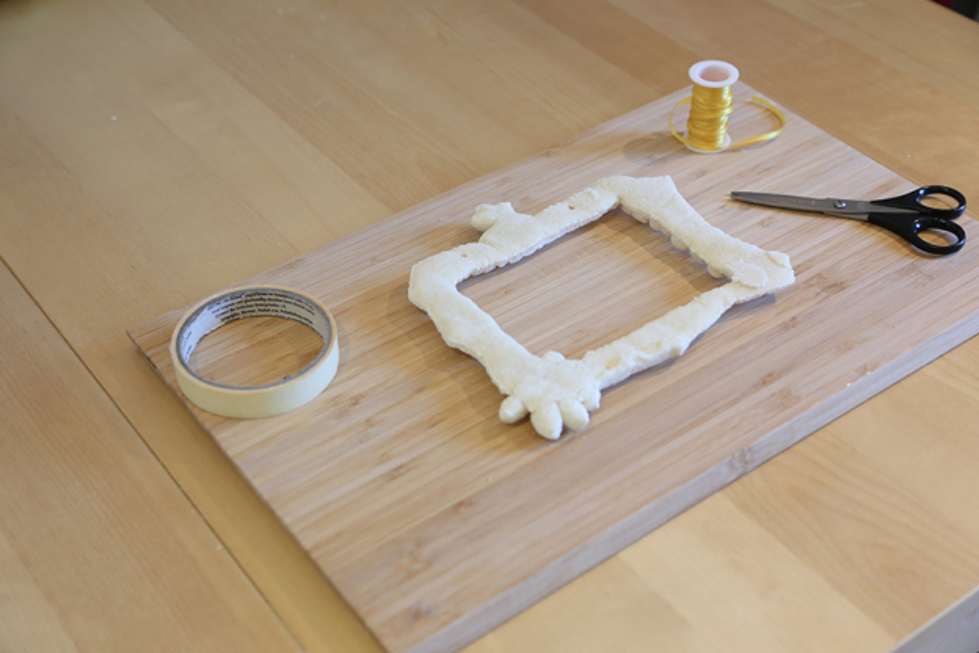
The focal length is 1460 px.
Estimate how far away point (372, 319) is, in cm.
93.6
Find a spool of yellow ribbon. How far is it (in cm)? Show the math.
Pixel: (716, 110)
Opposite edges: (700, 62), (728, 148)
Apparent size = sqrt((728 - 700)^2 + (148 - 62)^2) = 90 px
Actual size: about 6.5 cm
Distance = focal length * actual size / apparent size = 1460 * 6.5 / 90 = 105.4 cm
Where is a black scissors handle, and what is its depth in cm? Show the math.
Pixel: (918, 226)
Opposite edges: (868, 217), (964, 240)
Apparent size = sqrt((964 - 868)^2 + (240 - 217)^2) = 99 px
Actual size: about 6.6 cm
Distance = focal length * actual size / apparent size = 1460 * 6.6 / 99 = 97.3 cm
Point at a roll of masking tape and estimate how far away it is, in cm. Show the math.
Pixel: (270, 391)
Opposite edges: (174, 361), (336, 341)
Apparent size = sqrt((336 - 174)^2 + (361 - 341)^2) = 163 px
Actual size: about 9.9 cm
Distance = focal length * actual size / apparent size = 1460 * 9.9 / 163 = 88.7 cm
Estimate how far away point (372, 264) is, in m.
0.976
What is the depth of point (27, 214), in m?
1.064
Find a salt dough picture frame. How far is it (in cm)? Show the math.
Pixel: (606, 363)
Opposite edges: (440, 331), (782, 253)
Apparent size = sqrt((782 - 440)^2 + (331 - 253)^2) = 351 px
Actual size: about 22.1 cm
Distance = focal length * actual size / apparent size = 1460 * 22.1 / 351 = 91.9 cm
